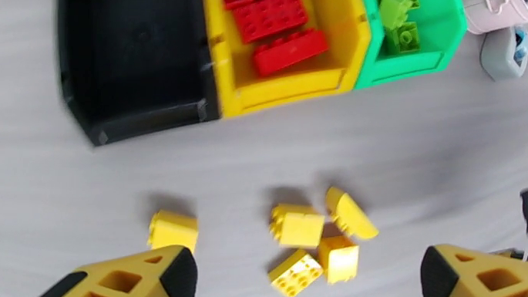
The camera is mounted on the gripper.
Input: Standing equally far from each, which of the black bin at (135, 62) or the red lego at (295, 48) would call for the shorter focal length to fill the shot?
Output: the black bin
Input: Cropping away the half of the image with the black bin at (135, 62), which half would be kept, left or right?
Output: right
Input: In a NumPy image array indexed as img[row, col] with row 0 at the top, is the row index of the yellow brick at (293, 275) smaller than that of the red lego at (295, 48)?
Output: no
